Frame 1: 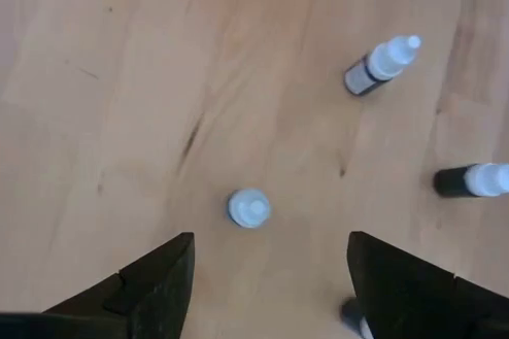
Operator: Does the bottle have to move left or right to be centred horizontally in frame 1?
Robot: left
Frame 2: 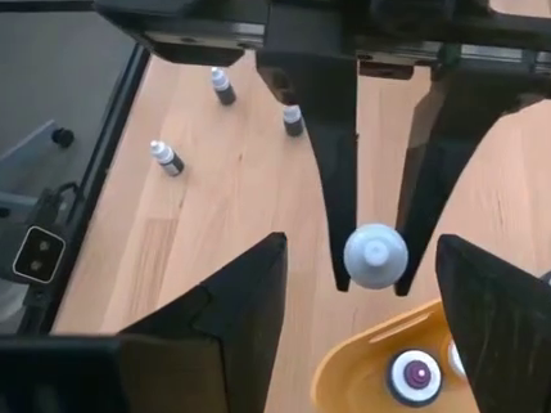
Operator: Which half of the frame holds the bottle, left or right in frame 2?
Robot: left
